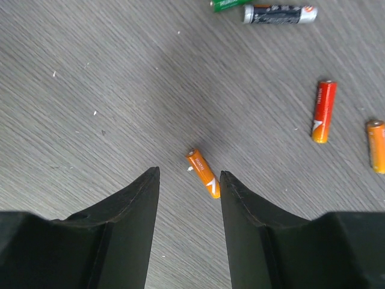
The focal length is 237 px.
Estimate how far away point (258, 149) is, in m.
0.178
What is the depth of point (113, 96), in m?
0.159
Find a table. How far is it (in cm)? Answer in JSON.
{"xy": [90, 90], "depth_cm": 15.7}
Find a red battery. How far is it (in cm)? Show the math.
Pixel: (322, 111)
Endpoints: (318, 143), (328, 80)
Size in pixels = sqrt((328 - 318)^2 + (143 - 80)^2) = 64 px
Physical size ≈ 4.3 cm
Depth = focal length * physical size / size in pixels = 237 * 4.3 / 64 = 15.9 cm
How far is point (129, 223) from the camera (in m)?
0.079
